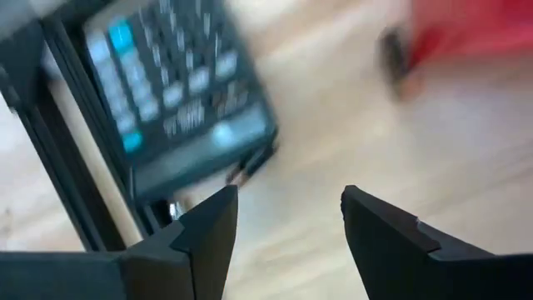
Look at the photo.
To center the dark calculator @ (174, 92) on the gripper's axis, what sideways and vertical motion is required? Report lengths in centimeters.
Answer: left 7.3 cm, then up 3.2 cm
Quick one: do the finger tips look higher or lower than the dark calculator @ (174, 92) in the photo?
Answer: lower
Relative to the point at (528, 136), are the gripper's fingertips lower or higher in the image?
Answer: lower
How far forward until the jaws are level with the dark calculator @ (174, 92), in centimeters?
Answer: 8.6 cm
